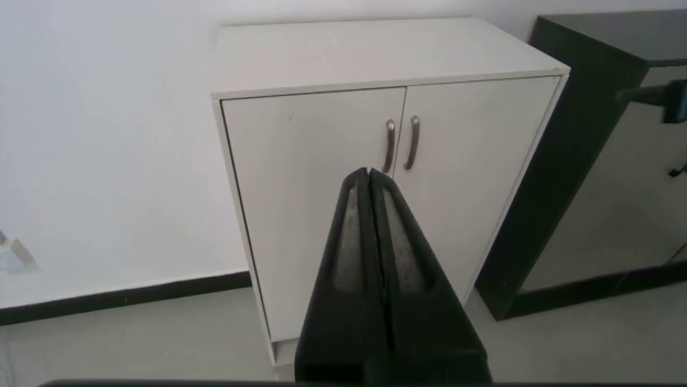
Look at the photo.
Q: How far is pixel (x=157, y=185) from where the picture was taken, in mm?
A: That's 885 millimetres.
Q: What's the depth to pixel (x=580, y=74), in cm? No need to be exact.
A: The camera is 82 centimetres from pixel (x=580, y=74).
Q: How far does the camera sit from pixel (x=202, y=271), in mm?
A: Estimated at 1122 millimetres.
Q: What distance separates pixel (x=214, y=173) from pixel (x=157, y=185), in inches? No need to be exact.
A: I'd say 5 inches.
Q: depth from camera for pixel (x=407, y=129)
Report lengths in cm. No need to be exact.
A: About 61 centimetres.
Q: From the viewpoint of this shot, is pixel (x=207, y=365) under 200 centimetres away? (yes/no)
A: yes
